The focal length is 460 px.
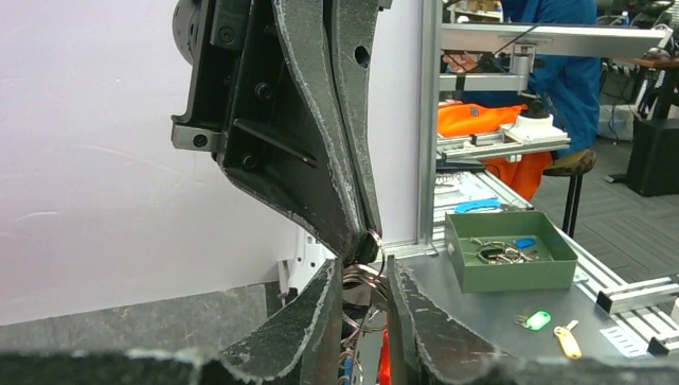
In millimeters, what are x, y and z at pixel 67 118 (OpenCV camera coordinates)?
(-413, -112, 725)

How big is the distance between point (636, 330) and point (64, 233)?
935 mm

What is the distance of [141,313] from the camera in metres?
0.78

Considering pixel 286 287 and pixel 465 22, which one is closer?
pixel 286 287

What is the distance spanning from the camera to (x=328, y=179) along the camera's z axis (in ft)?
0.52

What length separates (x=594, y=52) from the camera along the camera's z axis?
84.8 cm

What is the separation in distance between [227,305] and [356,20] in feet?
2.25

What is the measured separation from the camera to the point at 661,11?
3891mm

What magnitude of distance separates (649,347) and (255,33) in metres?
0.70

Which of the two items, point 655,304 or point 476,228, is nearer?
point 655,304

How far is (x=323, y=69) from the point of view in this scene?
0.17m

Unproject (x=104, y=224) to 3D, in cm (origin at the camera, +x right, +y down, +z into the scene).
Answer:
(-39.6, 5.5, 79.6)

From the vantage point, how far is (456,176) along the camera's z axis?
48.20 inches

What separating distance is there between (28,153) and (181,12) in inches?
23.74

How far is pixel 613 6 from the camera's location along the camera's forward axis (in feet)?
13.12

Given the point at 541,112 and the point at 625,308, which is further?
the point at 541,112

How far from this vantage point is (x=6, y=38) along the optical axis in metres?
0.67

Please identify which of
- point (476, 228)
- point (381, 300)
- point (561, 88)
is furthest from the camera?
point (561, 88)

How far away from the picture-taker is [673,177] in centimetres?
279.8

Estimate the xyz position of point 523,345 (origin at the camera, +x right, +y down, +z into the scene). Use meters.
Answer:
(0.272, 0.226, 0.648)

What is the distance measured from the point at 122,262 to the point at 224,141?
0.73 m

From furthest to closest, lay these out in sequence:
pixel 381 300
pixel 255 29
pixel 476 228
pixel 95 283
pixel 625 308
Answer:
pixel 476 228, pixel 95 283, pixel 625 308, pixel 255 29, pixel 381 300

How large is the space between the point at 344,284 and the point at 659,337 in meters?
0.66
